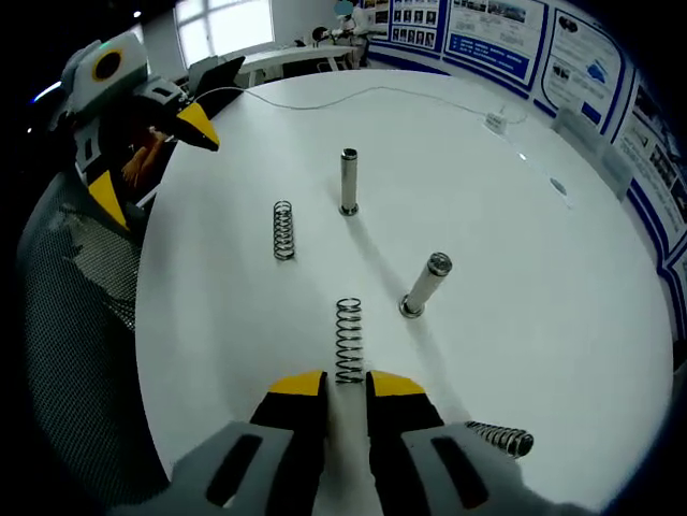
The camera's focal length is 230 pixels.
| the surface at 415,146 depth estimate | 25 cm. |
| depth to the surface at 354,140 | 26 cm. |
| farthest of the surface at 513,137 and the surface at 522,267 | The surface at 513,137. |
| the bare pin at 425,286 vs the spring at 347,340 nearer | The bare pin. |
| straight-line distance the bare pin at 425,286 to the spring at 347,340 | 6 cm. |
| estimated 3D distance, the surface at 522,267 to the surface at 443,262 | 13 cm. |
